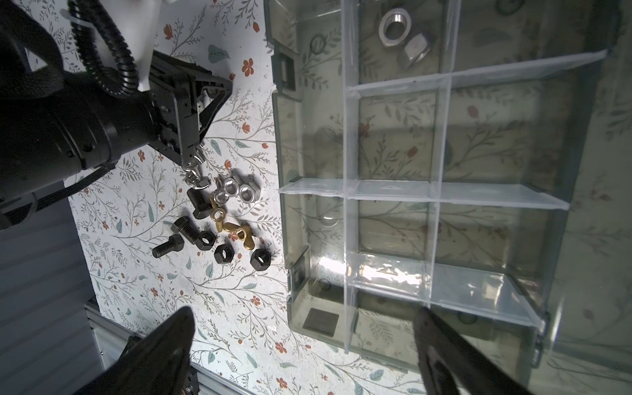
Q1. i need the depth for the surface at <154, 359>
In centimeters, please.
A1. 6.6

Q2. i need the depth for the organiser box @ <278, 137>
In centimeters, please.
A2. 19.7

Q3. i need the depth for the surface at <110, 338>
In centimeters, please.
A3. 56.8

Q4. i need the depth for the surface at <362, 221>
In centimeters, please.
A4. 23.1

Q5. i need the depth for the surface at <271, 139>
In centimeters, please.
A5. 25.4

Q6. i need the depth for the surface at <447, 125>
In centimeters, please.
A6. 18.4

